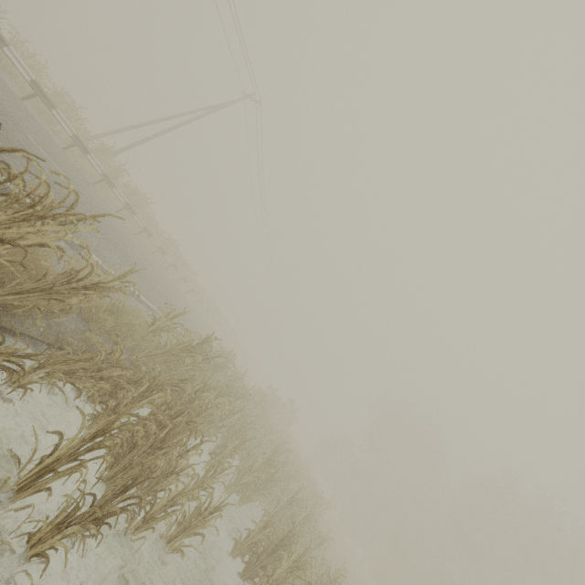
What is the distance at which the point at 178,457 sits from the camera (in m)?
5.29

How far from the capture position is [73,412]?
5.33 metres

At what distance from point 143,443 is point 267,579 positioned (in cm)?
486

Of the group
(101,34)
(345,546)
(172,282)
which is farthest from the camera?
(101,34)

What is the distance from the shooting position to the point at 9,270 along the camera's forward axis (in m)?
4.44

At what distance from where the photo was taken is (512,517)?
2502 cm

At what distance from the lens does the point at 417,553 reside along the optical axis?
1094 inches

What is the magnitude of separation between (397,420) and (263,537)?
30780 millimetres

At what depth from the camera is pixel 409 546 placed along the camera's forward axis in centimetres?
2600

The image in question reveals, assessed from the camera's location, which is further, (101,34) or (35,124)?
(101,34)

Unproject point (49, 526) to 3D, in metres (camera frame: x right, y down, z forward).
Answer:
(-2.45, 2.36, 2.96)

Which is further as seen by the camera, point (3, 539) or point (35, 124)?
point (35, 124)

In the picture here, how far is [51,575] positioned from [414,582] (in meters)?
33.6

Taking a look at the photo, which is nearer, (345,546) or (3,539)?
(3,539)

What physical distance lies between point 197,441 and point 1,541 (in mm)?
6729

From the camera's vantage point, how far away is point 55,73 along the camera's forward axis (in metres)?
33.6

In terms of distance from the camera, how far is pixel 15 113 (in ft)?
27.9

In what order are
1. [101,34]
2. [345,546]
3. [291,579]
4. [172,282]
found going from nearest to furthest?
1. [291,579]
2. [172,282]
3. [345,546]
4. [101,34]

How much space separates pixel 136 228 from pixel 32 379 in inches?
727
